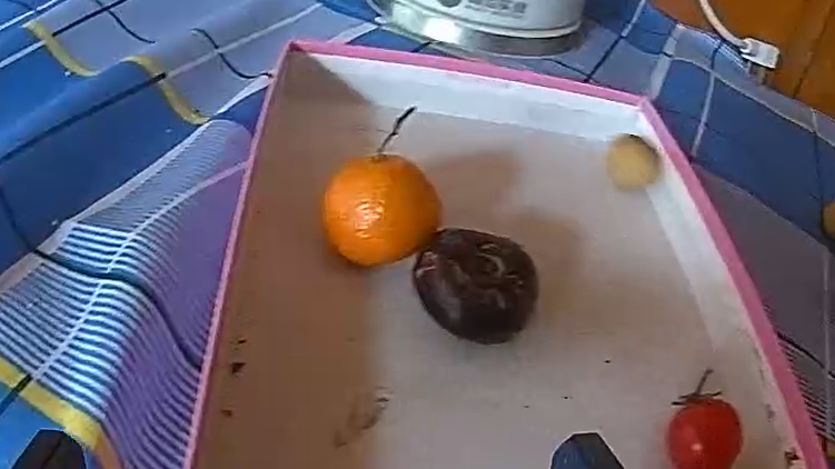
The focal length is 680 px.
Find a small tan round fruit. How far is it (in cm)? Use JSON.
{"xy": [634, 160], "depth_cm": 29.3}
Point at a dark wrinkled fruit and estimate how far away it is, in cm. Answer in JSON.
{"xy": [475, 283], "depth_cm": 21.0}
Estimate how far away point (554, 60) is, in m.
0.41
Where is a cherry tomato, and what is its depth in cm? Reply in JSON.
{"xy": [703, 437], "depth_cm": 17.9}
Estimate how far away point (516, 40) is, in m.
0.40
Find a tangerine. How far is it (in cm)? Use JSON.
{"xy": [378, 208], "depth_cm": 22.8}
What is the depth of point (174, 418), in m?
0.19
